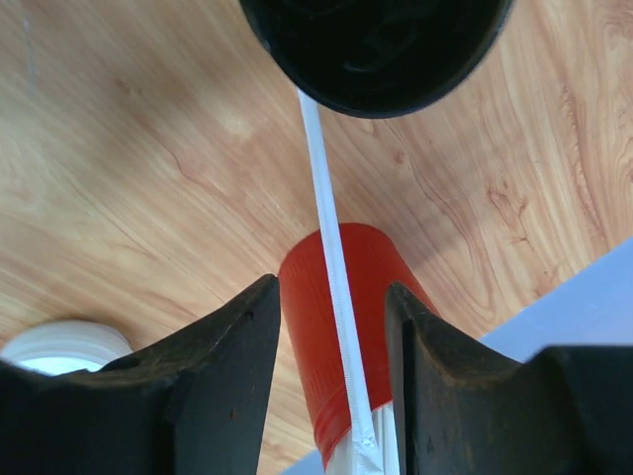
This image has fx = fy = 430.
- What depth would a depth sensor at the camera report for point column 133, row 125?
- 25.4 cm
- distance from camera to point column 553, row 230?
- 39.6 cm
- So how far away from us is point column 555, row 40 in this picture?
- 28.7 cm
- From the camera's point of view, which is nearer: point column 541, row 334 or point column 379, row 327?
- point column 379, row 327
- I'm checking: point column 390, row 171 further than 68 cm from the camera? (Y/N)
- N
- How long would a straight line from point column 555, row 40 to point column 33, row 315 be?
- 41.5 cm
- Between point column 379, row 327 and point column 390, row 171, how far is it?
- 12.4 cm
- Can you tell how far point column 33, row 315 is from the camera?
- 30.9 cm
